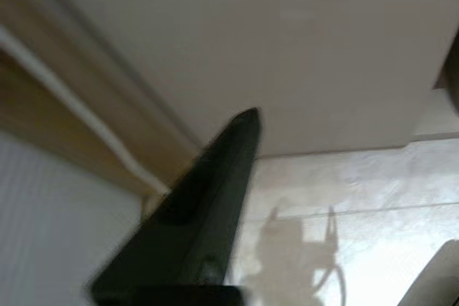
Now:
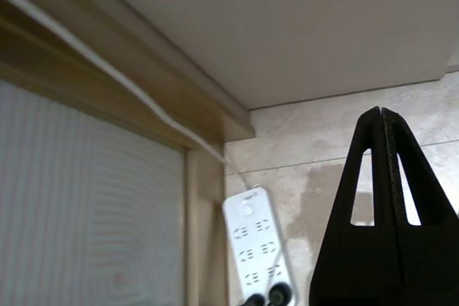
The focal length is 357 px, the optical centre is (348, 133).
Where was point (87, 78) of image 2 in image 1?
[58, 121]
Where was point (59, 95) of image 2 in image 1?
[26, 136]
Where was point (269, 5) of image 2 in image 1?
[252, 68]
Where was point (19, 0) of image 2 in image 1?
[15, 47]
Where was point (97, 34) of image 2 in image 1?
[80, 81]
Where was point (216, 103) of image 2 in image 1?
[184, 153]
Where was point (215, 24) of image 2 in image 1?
[197, 80]
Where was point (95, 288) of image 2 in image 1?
out of view
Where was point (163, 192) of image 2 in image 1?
[114, 241]
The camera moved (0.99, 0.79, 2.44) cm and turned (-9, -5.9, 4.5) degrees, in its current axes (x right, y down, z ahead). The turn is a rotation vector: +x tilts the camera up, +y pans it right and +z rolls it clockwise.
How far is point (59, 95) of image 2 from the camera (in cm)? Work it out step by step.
Same point in image 1: (26, 136)
Lens distortion: small
With the camera's turn undone = (26, 136) rotated by (9, 5.9, -4.5) degrees = (85, 104)
Parallax in x = 85 - 59 = 26 px
Pixels from centre = 85 - 348 = -263 px
Depth = (focal length × move right - pixels from centre × move ahead) / parallax = (357 × 0.99 - (-263) × 2.44) / 26 = (353.43 - (-641.72)) / 26 = 995.15 / 26 = 38.3 cm
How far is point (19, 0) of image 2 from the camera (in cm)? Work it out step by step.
Same point in image 1: (15, 47)
Lens distortion: small
With the camera's turn undone = (15, 47) rotated by (9, 5.9, -4.5) degrees = (58, 20)
Parallax in x = 58 - 19 = 39 px
Pixels from centre = 58 - 348 = -290 px
Depth = (focal length × move right - pixels from centre × move ahead) / parallax = (357 × 0.99 - (-290) × 2.44) / 39 = (353.43 - (-707.6)) / 39 = 1061.03 / 39 = 27.2 cm
